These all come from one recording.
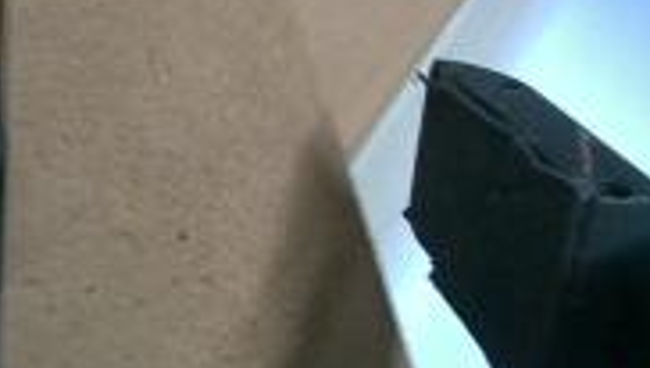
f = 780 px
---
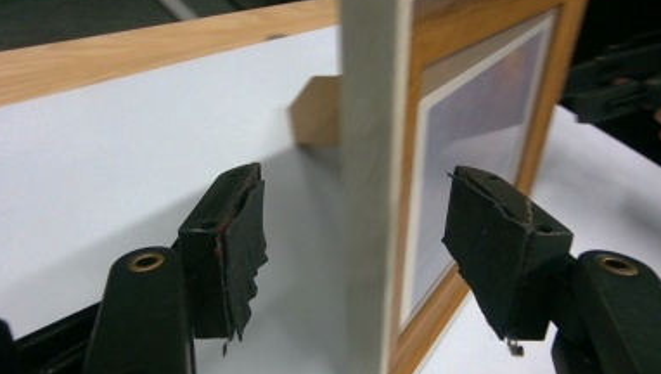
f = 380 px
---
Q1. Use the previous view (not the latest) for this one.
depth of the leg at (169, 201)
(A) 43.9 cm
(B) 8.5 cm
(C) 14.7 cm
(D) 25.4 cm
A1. B

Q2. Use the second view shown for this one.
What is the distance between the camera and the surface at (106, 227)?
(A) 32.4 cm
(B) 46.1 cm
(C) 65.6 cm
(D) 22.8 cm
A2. D

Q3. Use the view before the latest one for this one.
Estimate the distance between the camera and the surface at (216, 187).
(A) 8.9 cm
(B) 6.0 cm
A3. A

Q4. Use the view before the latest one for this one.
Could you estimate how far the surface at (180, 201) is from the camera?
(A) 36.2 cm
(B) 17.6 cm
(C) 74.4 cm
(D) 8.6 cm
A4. D

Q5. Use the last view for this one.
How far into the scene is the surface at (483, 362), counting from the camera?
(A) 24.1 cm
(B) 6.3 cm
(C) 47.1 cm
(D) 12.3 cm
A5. A

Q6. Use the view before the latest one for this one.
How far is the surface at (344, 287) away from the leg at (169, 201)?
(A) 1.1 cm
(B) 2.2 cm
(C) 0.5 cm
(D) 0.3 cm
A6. B

